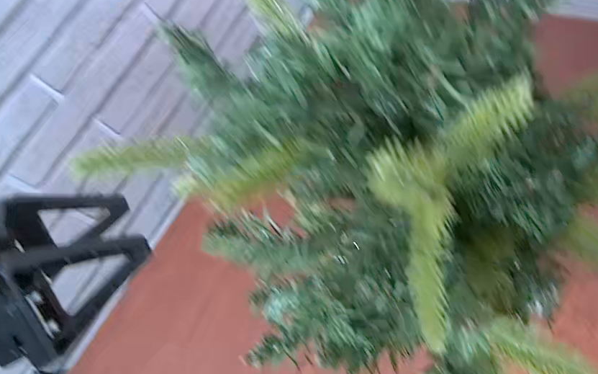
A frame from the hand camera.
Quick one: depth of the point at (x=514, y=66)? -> 0.196 m.
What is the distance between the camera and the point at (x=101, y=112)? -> 0.733 m.
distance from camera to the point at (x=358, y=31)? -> 0.192 m.
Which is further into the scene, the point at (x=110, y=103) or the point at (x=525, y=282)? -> The point at (x=110, y=103).
